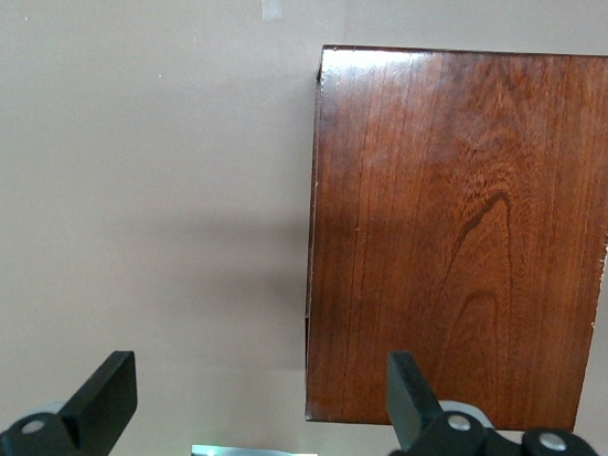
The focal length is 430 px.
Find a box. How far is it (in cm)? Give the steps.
Position in the image: (461, 231)
Edge pixels: (309, 232), (607, 245)
Size in pixels = sqrt((607 - 309)**2 + (245 - 232)**2) = 298 px
Physical size ~ 25.7 cm
Distance = focal length * physical size / size in pixels = 430 * 25.7 / 298 = 37.1 cm
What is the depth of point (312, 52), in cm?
54.1
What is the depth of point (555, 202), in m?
0.360
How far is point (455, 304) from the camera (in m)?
0.380
